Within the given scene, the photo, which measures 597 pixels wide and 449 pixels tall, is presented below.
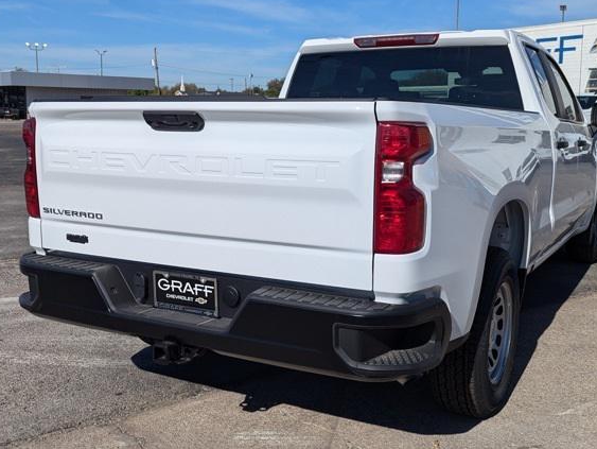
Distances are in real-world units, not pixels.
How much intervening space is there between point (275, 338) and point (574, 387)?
2.05 metres

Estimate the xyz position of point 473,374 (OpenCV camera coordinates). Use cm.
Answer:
(84, 72, 338)

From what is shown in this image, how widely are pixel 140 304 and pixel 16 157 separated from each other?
65.8 feet

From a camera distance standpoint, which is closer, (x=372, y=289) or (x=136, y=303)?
(x=372, y=289)

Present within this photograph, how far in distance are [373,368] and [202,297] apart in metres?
0.87

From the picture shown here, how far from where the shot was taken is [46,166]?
141 inches

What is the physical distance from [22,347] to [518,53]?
3.80 meters

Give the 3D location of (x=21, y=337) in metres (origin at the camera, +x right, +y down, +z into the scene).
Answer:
(-1.91, 0.78, 4.92)

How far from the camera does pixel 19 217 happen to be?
32.7ft

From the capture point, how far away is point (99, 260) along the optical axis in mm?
3481

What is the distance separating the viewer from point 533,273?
271 inches

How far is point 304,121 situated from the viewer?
284 cm

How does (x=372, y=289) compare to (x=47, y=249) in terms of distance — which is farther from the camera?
(x=47, y=249)

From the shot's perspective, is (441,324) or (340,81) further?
(340,81)

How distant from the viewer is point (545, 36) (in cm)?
3258

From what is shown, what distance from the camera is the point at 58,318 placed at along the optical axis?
3.58 metres

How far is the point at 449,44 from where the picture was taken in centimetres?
479

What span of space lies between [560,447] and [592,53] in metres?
30.7

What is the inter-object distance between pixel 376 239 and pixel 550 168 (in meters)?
2.26

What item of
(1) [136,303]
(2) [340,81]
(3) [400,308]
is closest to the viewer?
(3) [400,308]

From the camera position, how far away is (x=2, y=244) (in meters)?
7.97

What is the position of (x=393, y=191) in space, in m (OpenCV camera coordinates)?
(0.37, -0.13, 2.71)

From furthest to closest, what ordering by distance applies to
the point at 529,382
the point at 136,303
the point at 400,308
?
the point at 529,382
the point at 136,303
the point at 400,308
